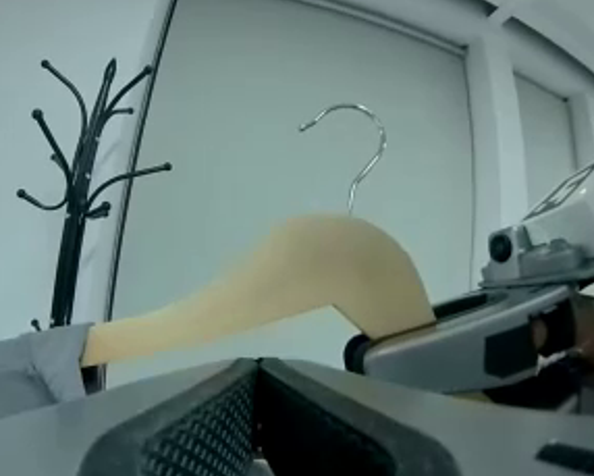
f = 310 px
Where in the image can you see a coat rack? x=75, y=196
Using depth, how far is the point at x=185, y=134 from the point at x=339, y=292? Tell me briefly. The distance is about 115.4 centimeters.
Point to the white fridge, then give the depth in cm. The camera can't see the white fridge from here.
